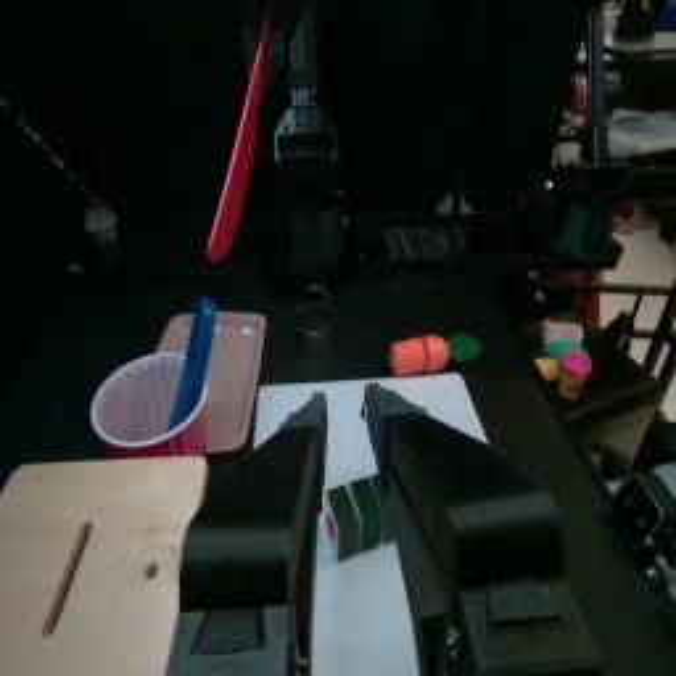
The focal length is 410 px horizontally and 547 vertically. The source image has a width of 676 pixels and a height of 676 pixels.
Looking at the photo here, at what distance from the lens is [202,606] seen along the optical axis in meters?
0.069

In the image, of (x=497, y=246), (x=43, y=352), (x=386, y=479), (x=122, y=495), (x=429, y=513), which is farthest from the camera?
(x=497, y=246)

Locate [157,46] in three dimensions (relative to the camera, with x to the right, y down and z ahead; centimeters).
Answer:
(-36.9, -44.4, 81.2)

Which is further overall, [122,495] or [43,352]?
[43,352]

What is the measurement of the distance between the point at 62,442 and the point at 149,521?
328 millimetres

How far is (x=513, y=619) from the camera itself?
0.219 ft

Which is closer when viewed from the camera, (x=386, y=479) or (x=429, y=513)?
(x=429, y=513)

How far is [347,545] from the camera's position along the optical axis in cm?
39.2

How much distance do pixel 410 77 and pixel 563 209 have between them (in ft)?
1.215

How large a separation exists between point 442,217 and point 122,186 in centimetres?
75.0

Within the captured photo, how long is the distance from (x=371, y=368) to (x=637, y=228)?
3.349m

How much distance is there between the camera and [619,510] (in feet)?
1.382

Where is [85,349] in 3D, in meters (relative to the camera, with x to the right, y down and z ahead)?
(-0.426, 0.012, 0.676)

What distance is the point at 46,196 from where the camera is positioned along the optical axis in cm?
77.4

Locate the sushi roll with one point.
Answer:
(357, 510)

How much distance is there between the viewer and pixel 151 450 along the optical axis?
1.183 ft

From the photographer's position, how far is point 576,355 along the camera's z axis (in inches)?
33.89

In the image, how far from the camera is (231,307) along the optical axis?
30.01 inches
